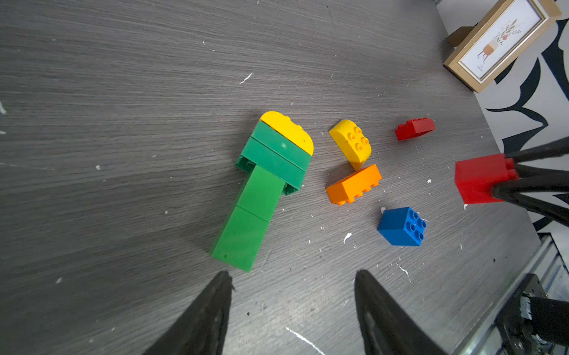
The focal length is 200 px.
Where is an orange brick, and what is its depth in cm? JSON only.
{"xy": [350, 188], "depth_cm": 21.7}
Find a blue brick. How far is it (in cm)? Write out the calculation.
Pixel: (402, 227)
Edges: (402, 208), (402, 245)
Span in pixels = 245 - 208 = 37 px
True span: about 4.5 cm
Distance = focal length * true span / span in pixels = 200 * 4.5 / 37 = 24.3 cm
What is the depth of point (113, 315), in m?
0.134
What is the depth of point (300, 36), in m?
0.297
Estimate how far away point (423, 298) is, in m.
0.263
